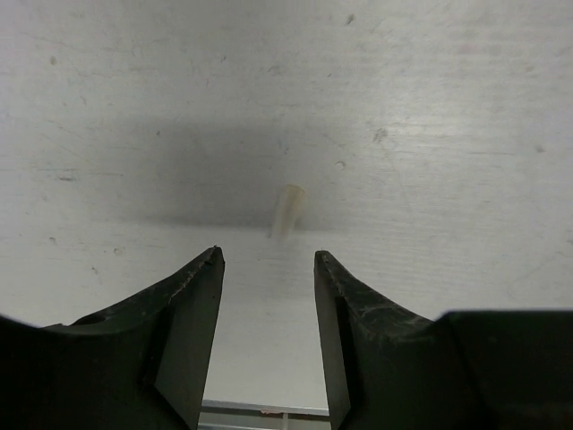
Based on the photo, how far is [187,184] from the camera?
6.40 inches

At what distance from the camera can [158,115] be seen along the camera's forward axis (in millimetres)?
146

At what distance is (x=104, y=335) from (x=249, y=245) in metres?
0.123

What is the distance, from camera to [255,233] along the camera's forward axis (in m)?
0.175

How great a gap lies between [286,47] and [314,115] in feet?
0.091

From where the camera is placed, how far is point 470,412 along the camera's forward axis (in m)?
0.033

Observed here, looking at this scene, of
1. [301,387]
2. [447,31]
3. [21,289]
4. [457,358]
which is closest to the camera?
[457,358]

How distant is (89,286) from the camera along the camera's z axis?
0.662ft

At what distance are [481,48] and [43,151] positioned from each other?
18.6cm

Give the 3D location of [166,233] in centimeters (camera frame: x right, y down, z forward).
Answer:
(-5.8, 0.8, 17.8)

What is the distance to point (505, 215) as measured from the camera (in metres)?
0.161

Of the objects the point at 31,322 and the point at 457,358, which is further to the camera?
the point at 31,322

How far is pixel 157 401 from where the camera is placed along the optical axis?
7.6cm

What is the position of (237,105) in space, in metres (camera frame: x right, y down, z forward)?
(-0.017, -0.046, 0.142)

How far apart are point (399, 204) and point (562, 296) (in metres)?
0.108

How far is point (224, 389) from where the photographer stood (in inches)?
9.74

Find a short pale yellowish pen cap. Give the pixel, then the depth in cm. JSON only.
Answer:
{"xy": [287, 210], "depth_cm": 16.6}

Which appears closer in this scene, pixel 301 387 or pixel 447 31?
pixel 447 31
